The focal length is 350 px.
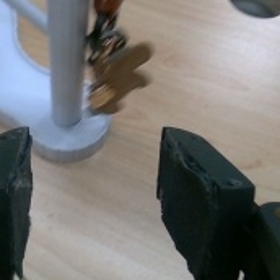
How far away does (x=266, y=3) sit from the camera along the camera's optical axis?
34.1 cm

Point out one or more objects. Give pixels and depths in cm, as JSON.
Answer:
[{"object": "brown keychain", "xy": [113, 39], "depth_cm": 16.5}]

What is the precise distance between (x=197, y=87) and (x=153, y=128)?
0.166 ft

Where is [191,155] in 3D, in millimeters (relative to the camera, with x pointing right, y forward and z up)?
(12, 91, -4)

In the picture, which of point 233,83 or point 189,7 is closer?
point 233,83

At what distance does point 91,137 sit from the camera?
8.59 inches

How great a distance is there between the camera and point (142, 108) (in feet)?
0.832

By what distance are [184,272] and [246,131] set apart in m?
0.108

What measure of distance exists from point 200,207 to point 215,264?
0.013 metres

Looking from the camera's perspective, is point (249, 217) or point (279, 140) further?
point (279, 140)

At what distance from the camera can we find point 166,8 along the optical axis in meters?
0.310

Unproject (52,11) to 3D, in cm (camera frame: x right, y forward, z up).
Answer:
(-3.8, 14.9, 5.6)

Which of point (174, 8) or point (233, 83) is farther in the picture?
point (174, 8)

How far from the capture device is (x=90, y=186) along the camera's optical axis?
0.217 meters

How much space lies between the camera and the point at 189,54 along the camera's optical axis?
0.287m

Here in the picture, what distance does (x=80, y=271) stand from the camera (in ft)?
0.628

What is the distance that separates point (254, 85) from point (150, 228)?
0.455ft

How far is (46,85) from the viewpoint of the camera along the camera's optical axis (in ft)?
0.767
